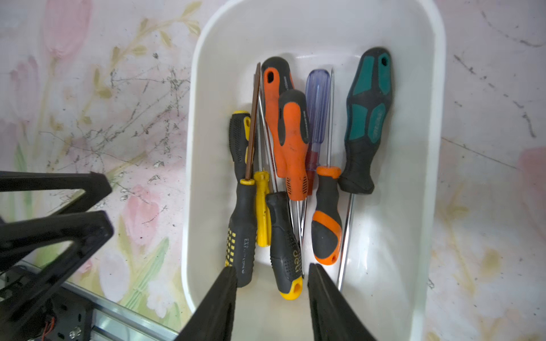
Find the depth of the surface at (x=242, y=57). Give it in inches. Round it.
Depth: 7 inches.
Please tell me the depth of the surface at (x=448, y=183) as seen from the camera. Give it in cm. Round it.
About 16 centimeters.
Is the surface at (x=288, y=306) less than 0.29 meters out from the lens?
yes
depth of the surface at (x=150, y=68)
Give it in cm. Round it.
Roughly 25 centimeters from the viewpoint.
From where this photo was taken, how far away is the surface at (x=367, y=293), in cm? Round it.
Maybe 17 centimeters.
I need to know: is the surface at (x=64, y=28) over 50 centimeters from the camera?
no
